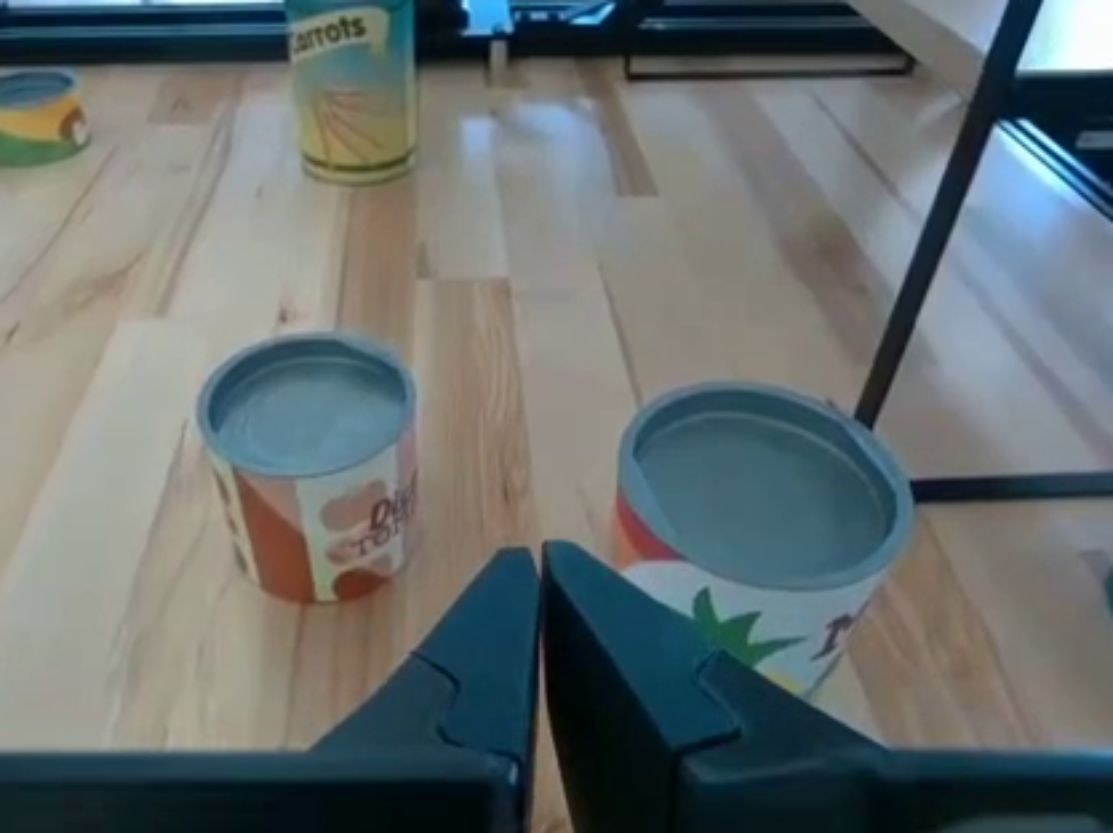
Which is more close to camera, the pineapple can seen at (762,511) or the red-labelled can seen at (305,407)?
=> the pineapple can
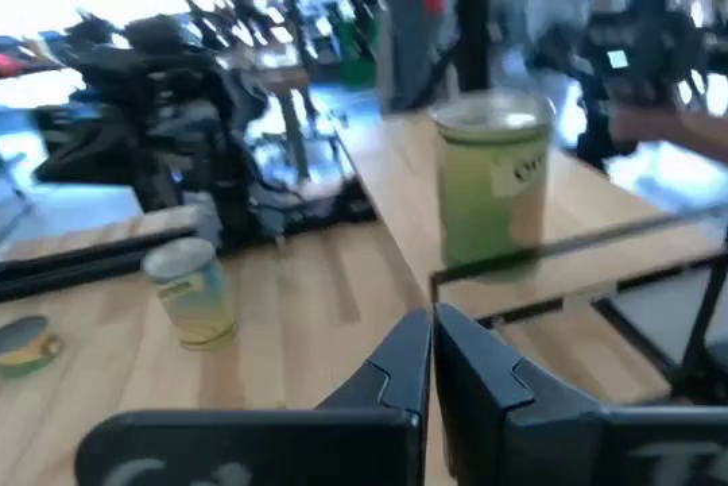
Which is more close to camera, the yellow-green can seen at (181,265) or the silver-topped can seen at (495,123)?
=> the silver-topped can
